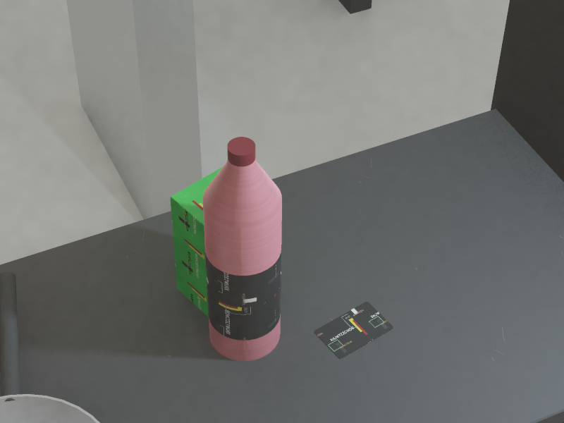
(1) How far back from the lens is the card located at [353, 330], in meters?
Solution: 1.48 metres
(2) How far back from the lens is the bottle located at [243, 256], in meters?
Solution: 1.32 metres
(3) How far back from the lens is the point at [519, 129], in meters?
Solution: 1.75 metres
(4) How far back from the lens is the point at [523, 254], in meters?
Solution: 1.58 metres
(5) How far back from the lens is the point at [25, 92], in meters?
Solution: 3.29 metres
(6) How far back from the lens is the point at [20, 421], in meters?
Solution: 1.36 metres
